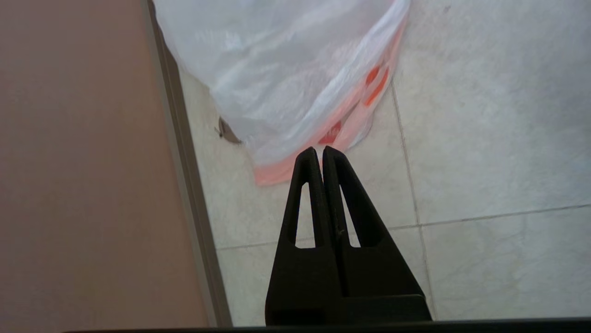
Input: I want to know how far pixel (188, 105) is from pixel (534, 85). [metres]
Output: Looks like 0.448 m.
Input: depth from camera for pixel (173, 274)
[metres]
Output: The depth is 0.413 m.
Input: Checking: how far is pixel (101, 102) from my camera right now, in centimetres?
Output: I'd estimate 34.2 cm.
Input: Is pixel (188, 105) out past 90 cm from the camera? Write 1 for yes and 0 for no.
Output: 0
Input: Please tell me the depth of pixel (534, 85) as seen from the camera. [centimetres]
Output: 33.1 cm or so.
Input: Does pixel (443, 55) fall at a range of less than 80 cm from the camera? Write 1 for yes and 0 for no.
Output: 1
